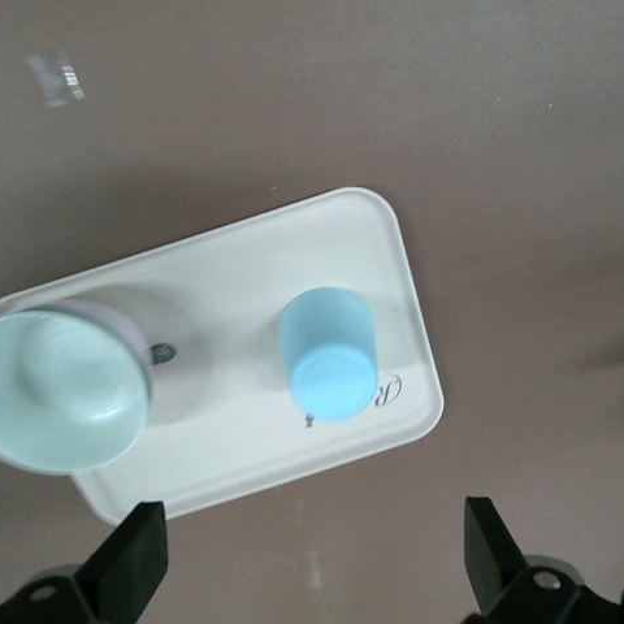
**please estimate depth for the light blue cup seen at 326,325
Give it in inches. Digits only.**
12.9

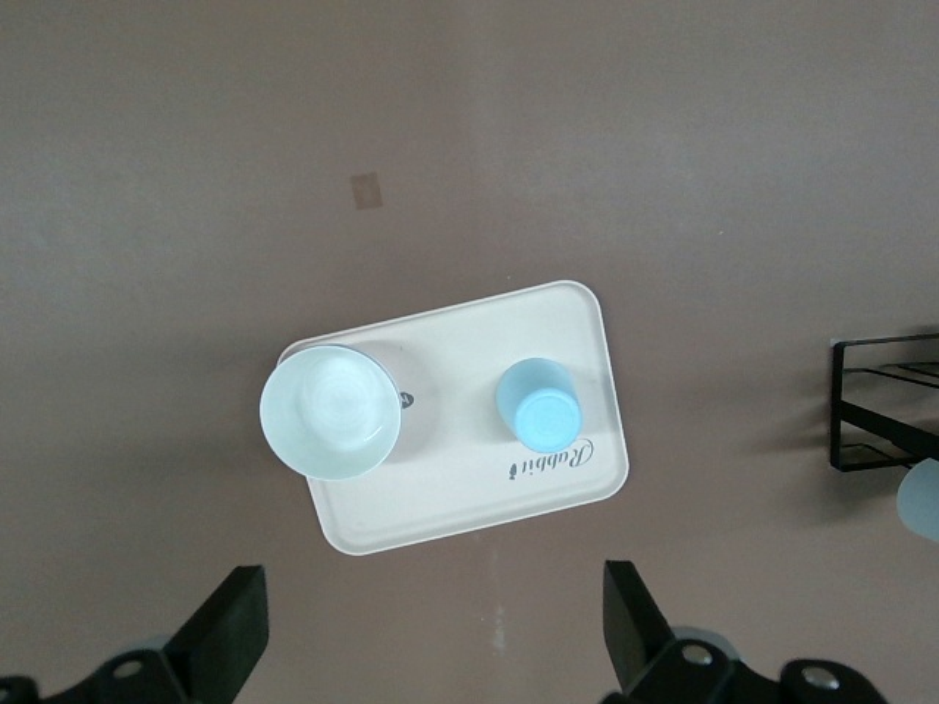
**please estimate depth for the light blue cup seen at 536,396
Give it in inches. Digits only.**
18.0

